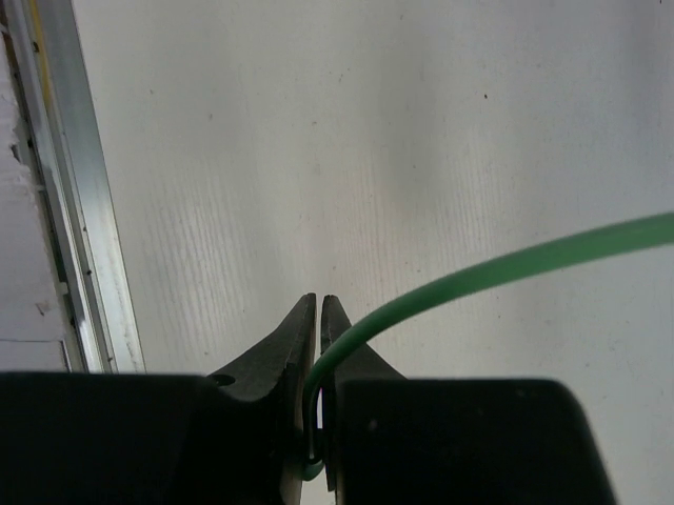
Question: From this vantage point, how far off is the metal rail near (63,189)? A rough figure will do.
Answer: That's 255 mm.

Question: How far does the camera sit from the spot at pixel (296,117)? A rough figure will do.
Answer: About 265 mm from the camera.

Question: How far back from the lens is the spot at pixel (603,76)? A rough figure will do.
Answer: Estimated at 282 mm.

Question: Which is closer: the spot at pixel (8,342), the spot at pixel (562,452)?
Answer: The spot at pixel (562,452), I think.

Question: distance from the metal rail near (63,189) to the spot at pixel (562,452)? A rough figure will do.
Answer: Around 299 mm.

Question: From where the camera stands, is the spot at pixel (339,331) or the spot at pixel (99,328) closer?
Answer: The spot at pixel (339,331), by the look of it.

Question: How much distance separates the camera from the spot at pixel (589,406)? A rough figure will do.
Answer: Looks like 308 mm.

